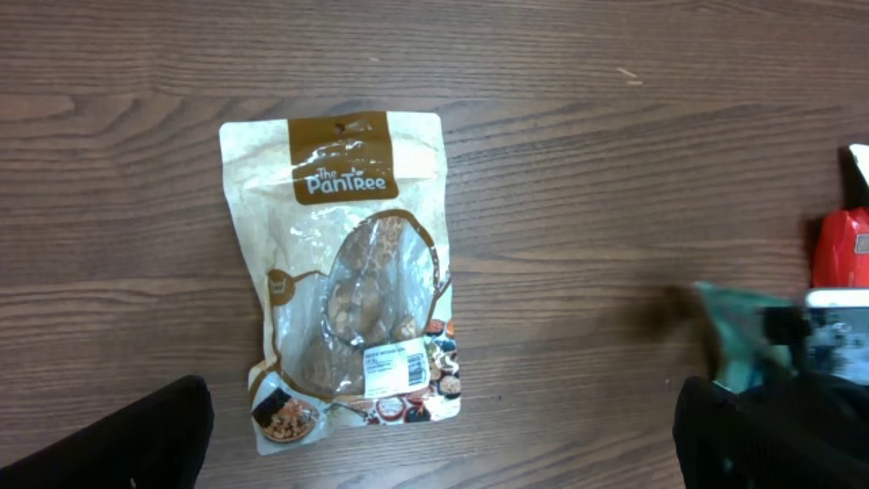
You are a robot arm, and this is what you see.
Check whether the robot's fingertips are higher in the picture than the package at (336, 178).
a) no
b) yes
a) no
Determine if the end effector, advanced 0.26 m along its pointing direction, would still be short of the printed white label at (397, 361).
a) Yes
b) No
b) No
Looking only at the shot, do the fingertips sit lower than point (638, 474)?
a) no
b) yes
a) no
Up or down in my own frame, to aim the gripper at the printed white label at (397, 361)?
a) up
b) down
b) down
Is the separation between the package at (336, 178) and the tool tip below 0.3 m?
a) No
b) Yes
b) Yes
